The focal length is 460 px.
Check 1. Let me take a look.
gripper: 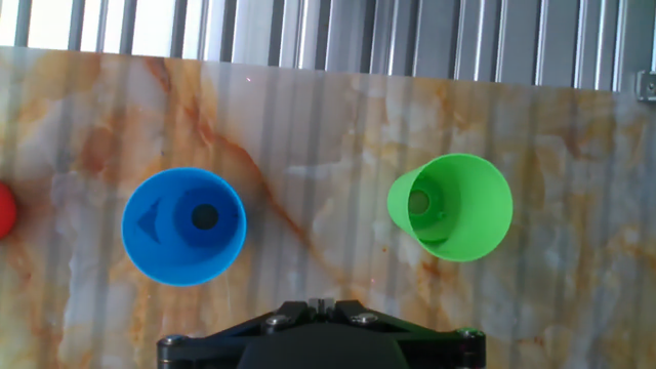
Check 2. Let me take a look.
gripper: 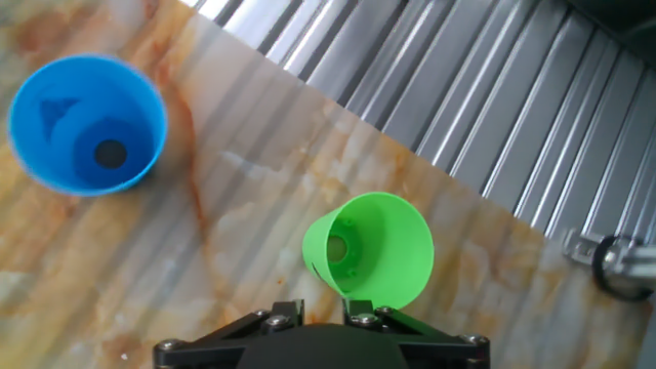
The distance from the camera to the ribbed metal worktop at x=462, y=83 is 44.5 cm.
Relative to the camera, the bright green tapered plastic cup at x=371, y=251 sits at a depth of 37.5 cm.
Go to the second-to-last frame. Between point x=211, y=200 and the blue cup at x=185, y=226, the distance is 3.0 cm.
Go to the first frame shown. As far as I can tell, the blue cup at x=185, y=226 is 38.0 cm from the camera.
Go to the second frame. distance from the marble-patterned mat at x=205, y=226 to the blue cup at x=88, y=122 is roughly 10.8 cm
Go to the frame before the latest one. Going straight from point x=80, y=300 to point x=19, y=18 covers 23.0 cm.
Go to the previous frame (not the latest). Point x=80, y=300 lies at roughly 37.1 cm from the camera.
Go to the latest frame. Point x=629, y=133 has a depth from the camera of 50.7 cm.
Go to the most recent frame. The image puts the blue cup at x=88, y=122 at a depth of 32.4 cm.
